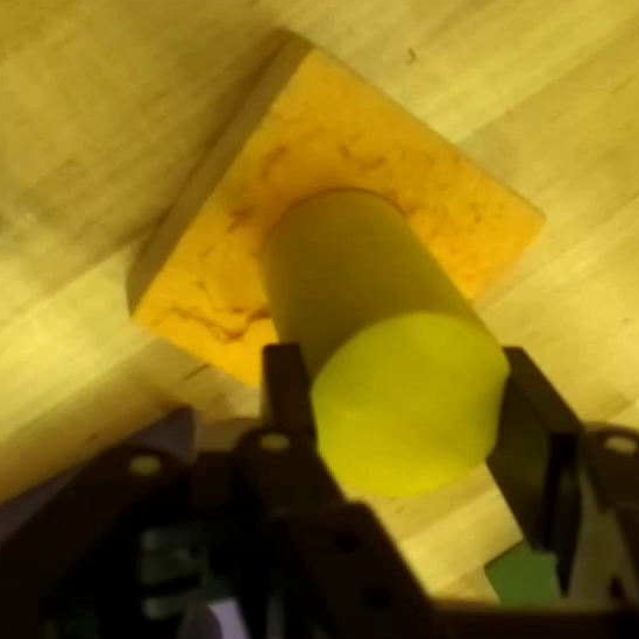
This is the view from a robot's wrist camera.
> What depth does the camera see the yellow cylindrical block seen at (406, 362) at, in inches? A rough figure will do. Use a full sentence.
The z-distance from the camera to the yellow cylindrical block seen at (406, 362) is 6 in.
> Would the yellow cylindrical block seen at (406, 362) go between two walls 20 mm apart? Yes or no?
no
